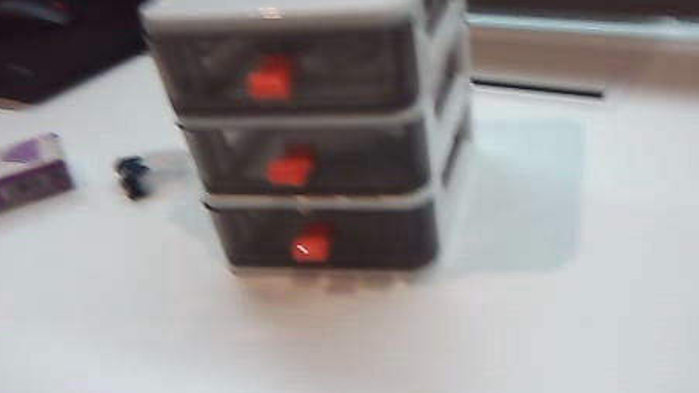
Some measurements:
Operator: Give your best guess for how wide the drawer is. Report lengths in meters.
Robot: 0.037 m.
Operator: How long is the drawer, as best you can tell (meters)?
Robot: 0.125 m.
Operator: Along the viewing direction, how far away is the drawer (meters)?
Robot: 0.338 m.
